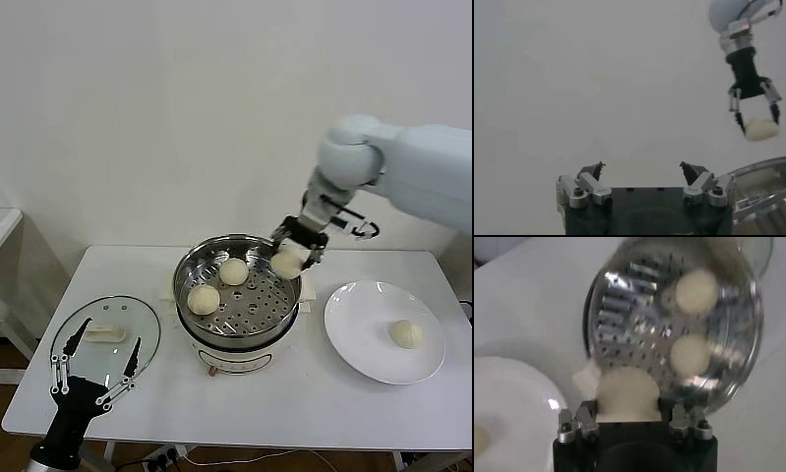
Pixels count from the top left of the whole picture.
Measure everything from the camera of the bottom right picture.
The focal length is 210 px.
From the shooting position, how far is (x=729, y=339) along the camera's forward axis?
416 mm

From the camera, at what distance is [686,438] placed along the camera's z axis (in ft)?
0.49

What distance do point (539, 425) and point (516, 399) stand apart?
78mm

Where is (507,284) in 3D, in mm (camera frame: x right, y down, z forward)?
(-257, -147, 432)

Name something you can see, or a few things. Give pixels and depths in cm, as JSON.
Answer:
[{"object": "steamer", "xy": [622, 307], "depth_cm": 36.2}]

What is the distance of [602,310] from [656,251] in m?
0.14

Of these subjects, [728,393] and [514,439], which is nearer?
[728,393]

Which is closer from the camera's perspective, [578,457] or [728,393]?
[578,457]

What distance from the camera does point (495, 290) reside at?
427 millimetres

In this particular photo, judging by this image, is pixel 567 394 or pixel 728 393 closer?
pixel 728 393

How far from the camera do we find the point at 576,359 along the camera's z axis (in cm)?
49.2

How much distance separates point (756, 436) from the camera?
2.254 feet

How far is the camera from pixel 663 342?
38.7cm

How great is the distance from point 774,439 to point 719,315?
1.833 feet

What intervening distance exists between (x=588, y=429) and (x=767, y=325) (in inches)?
27.47

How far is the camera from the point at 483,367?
16.41 inches

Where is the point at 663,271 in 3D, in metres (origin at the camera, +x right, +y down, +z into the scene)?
(0.059, -0.146, 0.376)

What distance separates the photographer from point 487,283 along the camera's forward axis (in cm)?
42.0
